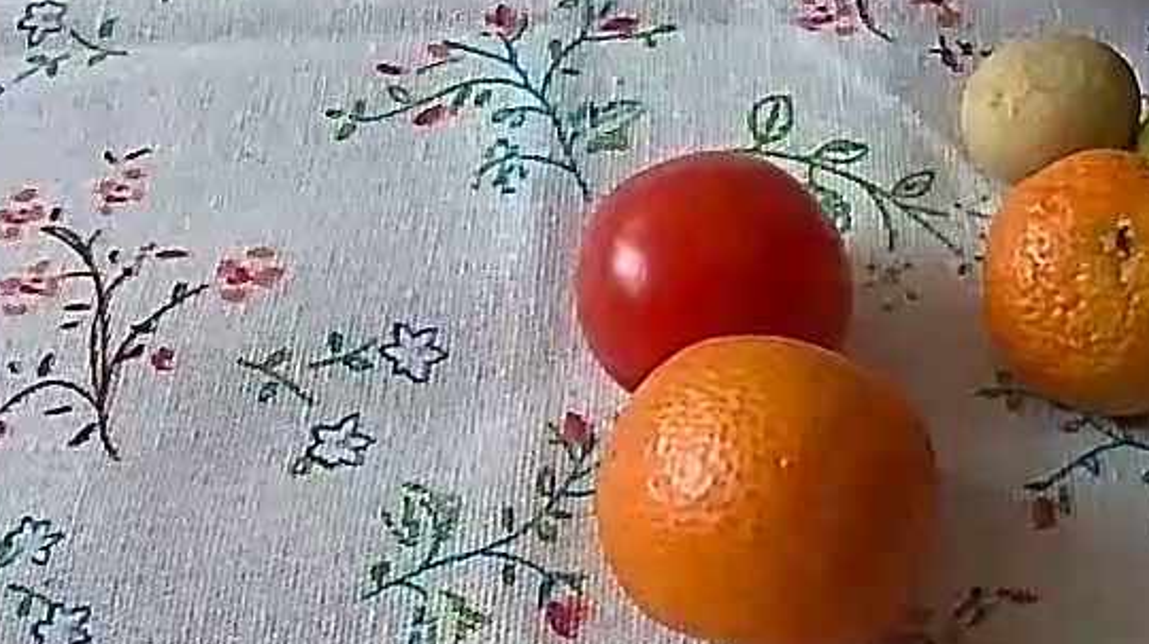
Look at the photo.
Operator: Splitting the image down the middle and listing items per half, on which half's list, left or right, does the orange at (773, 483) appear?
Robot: right
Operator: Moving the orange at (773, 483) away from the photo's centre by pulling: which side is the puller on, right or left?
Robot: right
